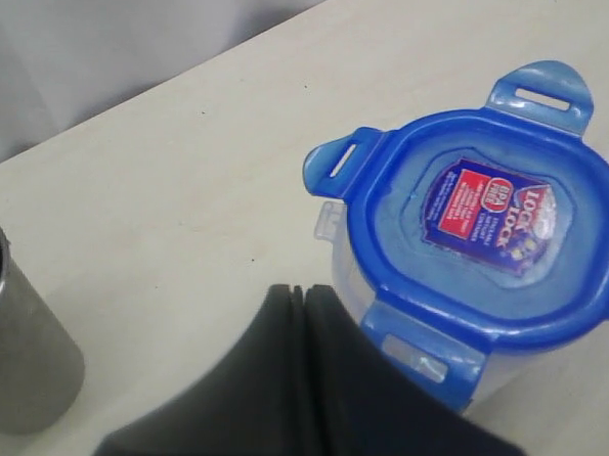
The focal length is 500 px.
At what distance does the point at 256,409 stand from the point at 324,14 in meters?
0.497

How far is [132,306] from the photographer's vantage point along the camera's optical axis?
0.343m

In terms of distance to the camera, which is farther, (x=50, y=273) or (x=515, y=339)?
(x=50, y=273)

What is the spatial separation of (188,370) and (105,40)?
27.9cm

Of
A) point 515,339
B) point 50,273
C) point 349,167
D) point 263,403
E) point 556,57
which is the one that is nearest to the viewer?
point 263,403

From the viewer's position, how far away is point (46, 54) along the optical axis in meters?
0.393

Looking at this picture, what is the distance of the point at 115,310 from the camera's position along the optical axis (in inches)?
13.46

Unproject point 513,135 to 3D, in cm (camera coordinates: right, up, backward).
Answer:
(6.6, 2.9, -16.0)

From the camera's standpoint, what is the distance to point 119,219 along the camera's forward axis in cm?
38.5

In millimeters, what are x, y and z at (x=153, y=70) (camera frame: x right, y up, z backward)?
(-140, 146, -464)

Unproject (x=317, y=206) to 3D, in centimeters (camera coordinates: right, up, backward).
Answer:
(1.0, 1.7, -37.8)

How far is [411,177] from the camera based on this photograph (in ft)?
0.512

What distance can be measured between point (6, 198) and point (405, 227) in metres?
0.364

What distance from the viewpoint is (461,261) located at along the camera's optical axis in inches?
5.45

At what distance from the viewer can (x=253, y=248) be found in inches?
14.21

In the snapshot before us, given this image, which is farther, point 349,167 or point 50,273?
point 50,273

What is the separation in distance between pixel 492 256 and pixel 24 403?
248 millimetres

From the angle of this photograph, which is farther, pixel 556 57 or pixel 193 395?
pixel 556 57

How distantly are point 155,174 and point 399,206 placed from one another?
29.8 cm

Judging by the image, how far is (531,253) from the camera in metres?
0.138

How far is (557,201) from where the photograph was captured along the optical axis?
146 millimetres

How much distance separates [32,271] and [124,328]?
8.5cm

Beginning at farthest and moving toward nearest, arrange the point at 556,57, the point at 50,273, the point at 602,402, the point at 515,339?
the point at 556,57
the point at 50,273
the point at 602,402
the point at 515,339
